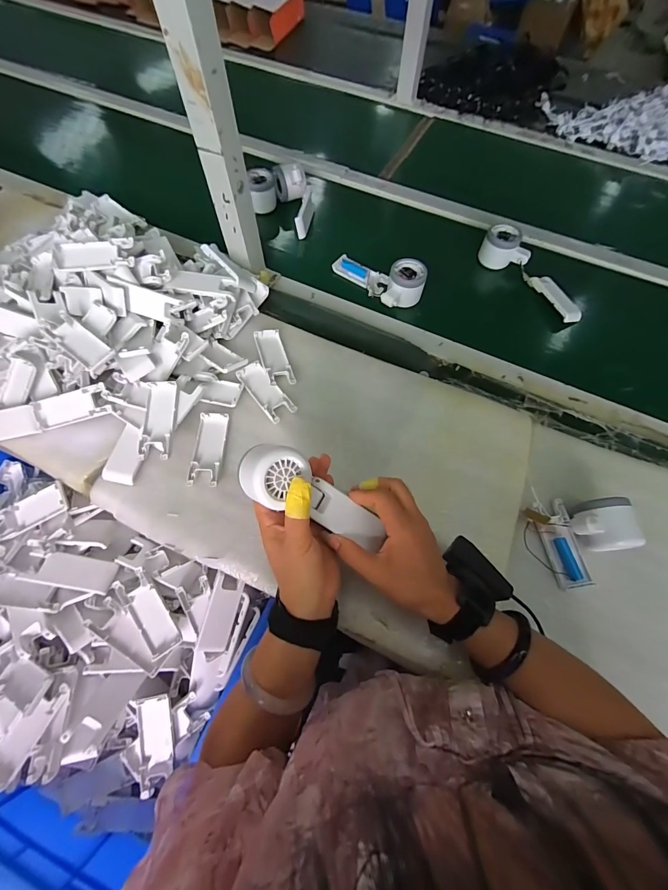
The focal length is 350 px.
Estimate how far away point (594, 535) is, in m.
0.374
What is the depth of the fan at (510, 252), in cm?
59.9
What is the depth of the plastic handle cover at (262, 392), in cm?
50.4
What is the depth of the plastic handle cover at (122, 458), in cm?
45.3
